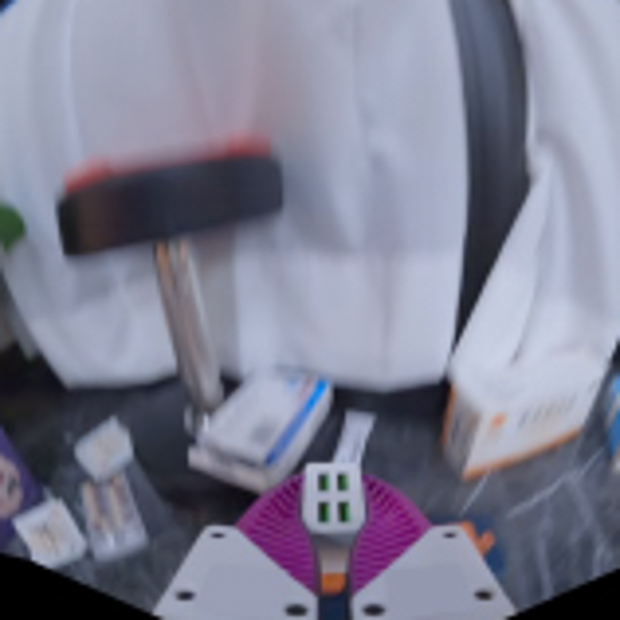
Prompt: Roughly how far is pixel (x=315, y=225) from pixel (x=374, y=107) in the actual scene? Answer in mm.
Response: Just about 106 mm.

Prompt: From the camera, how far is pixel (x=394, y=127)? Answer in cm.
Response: About 22.3 cm from the camera.

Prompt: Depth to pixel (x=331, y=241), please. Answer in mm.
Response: Its depth is about 276 mm.

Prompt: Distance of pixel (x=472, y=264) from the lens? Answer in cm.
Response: Looks like 26.8 cm.

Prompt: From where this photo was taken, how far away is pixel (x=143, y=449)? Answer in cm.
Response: Somewhere near 25.0 cm.

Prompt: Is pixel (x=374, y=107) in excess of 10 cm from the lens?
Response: Yes

